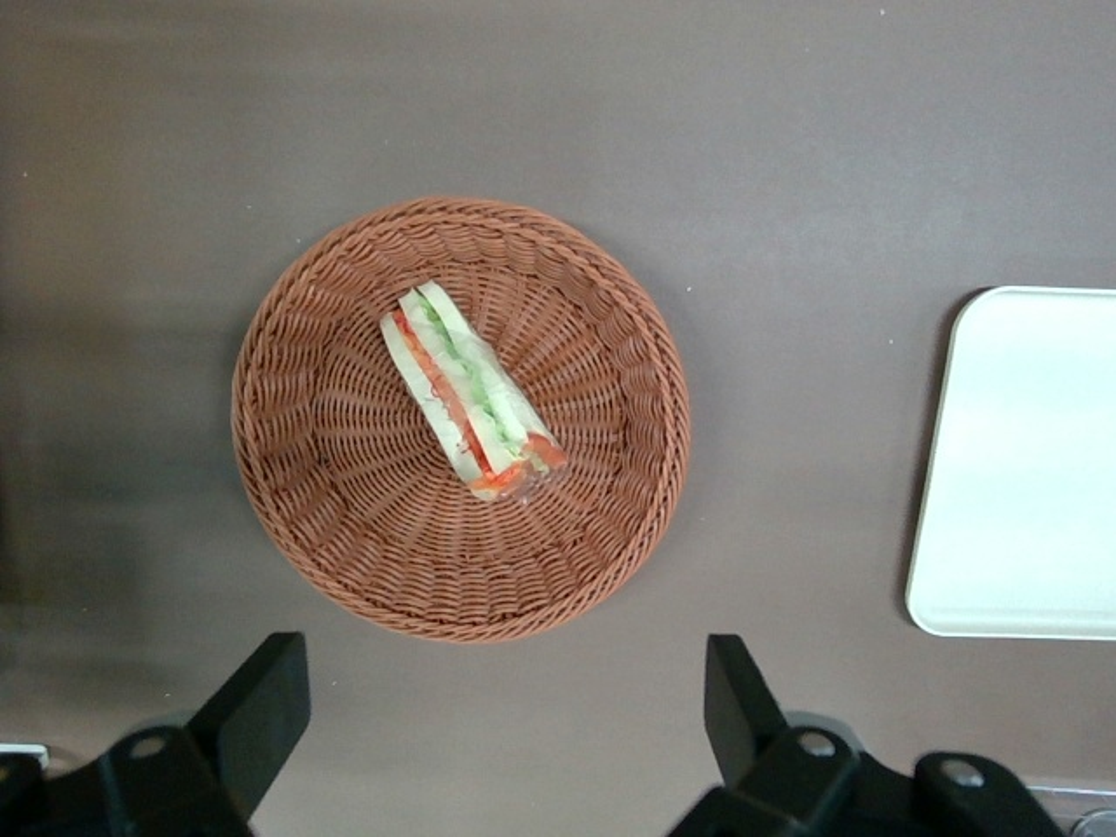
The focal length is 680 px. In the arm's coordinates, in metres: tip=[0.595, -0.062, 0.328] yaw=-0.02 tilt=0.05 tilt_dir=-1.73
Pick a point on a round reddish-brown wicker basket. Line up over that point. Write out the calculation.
Round reddish-brown wicker basket: at (333, 523)
Spot straight below the gripper: (540, 442)
Offset right in the image ≈ -0.151 m
Offset up in the image ≈ -0.080 m
Image right, in the arm's axes = (cos(yaw), sin(yaw)) = (cos(-0.02), sin(-0.02)) = (1.000, -0.020)
Image up, in the arm's axes = (-sin(yaw), cos(yaw)) = (0.020, 1.000)
Move = offset right × image right + offset up × image up = -0.151 × (1.000, -0.020) + (-0.080) × (0.020, 1.000) = (-0.153, -0.077) m
Target = tip + move = (0.595, -0.062) + (-0.153, -0.077) = (0.442, -0.139) m
Length of the move = √((-0.153)² + (-0.077)²) = 0.171 m
Lined up already (within 0.02 m)? 0.171 ≥ 0.02, so no
